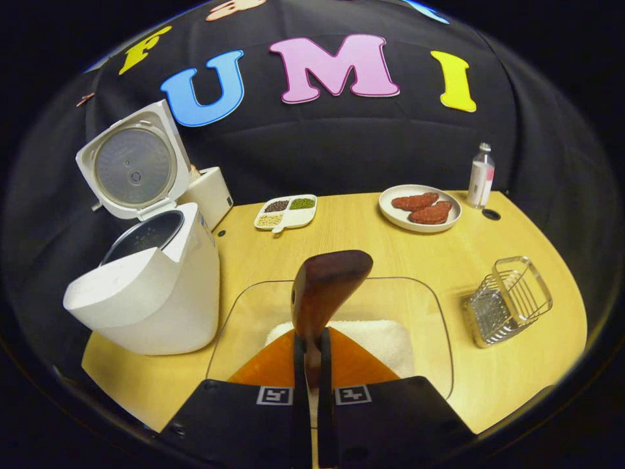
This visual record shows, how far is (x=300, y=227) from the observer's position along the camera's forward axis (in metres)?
0.50

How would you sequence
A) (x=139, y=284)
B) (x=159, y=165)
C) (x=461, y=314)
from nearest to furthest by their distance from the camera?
1. (x=139, y=284)
2. (x=461, y=314)
3. (x=159, y=165)

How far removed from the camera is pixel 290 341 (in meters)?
0.11

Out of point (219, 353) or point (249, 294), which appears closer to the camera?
point (219, 353)

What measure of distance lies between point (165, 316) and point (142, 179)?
326 millimetres

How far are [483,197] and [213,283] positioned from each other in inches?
25.16

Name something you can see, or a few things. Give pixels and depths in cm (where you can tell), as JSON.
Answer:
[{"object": "wooden table", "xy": [349, 241], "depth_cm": 42.4}, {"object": "dark wooden spoon", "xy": [326, 286], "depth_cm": 8.5}, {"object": "wire chopstick holder", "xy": [508, 299]}, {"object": "white box", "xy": [212, 192], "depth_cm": 55.5}, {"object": "small bottle", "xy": [480, 176], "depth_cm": 37.3}, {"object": "clear container", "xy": [433, 306]}]

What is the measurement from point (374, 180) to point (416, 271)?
1.462 ft

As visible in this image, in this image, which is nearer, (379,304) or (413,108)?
(379,304)

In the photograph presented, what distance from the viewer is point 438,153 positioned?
570 mm

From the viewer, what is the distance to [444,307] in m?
0.25

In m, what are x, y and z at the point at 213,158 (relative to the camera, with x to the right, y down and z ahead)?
(-0.344, -0.304, 0.634)

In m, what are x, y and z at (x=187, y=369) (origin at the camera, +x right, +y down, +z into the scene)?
(-0.191, 0.233, 0.211)

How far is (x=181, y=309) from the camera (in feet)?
0.65

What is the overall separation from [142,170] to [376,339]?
1.690 feet

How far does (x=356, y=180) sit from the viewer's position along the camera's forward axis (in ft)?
2.22

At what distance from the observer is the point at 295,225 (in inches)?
19.37

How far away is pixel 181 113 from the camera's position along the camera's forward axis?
49.3 centimetres
